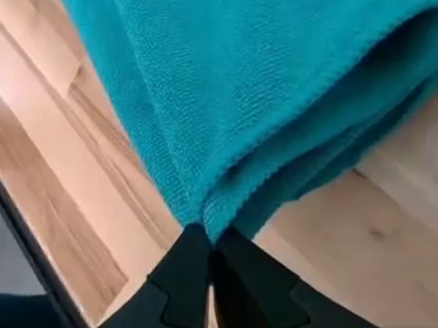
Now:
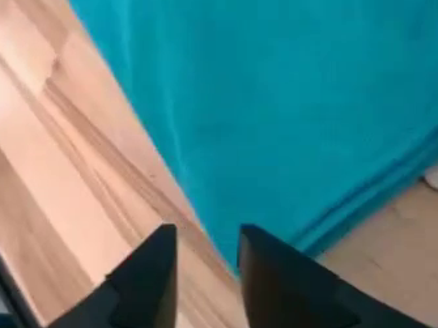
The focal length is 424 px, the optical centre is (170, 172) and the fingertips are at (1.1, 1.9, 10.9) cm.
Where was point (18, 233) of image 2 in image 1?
[48, 213]
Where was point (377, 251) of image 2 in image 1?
[318, 218]
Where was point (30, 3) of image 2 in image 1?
[58, 19]
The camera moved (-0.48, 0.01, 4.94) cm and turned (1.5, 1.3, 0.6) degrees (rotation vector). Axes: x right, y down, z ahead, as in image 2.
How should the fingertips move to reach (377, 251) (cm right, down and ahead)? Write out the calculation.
In image 1: (318, 218)
Lens distortion: small
Corrected for the turn = (318, 218) rotated by (-1.5, -1.3, -0.6) degrees = (308, 227)
Shift in x = 308 - 377 = -69 px
Pixels from centre = 308 - 170 = 138 px
Depth = (focal length * move right - pixels from centre * move ahead) / shift = (424 * (-0.48) - 138 * 4.94) / (-69) = (-203.52 - 681.72) / (-69) = -885.24 / (-69) = 12.8 cm
Right of the camera = (x - centre x) * depth / focal length = (377 - 170) * 12.8 / 424 = 6.2 cm
Down from the camera = (y - centre y) * depth / focal length = (251 - 172) * 12.8 / 424 = 2.4 cm
Offset = (right, down, depth) - fingertips = (6.2, 2.4, 12.8) - (1.1, 1.9, 10.9) = (5.1, 0.5, 1.9) cm
If I closed now, would that point be between the fingertips? no
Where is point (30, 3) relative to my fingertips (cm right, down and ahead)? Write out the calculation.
In image 1: (58, 19)
Lens distortion: small
Corrected for the turn = (58, 19) rotated by (-1.5, -1.3, -0.6) degrees = (47, 32)
Shift in y = 32 - 3 = 29 px
Pixels from centre = 32 - 172 = -140 px
Depth = (focal length * move down - pixels from centre * move ahead) / shift = (424 * 0.01 - (-140) * 4.94) / 29 = (4.24 - (-691.6)) / 29 = 695.84 / 29 = 24.0 cm
Right of the camera: about -8.0 cm
Down from the camera: about -9.7 cm
Offset = (right, down, depth) - fingertips = (-8.0, -9.7, 24.0) - (1.1, 1.9, 10.9) = (-9.1, -11.6, 13.1) cm
If I closed now, would that point be between the fingertips? no
